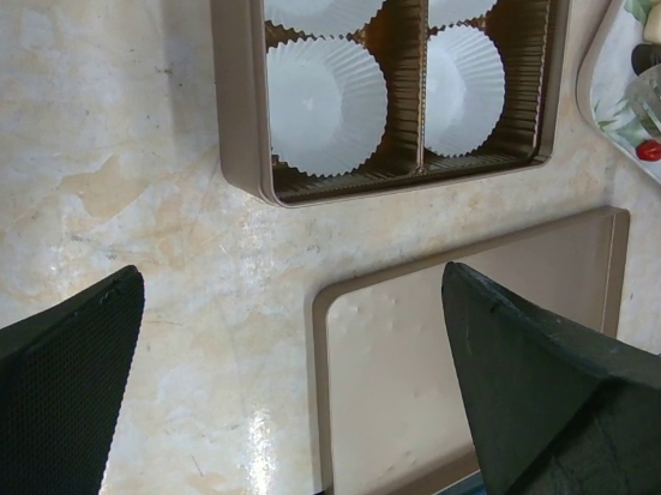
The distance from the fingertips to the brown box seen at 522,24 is 0.263 m.
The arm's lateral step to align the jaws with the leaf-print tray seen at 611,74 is 0.259 m to the right.
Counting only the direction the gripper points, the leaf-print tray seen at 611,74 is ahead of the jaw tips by 0.273 m.
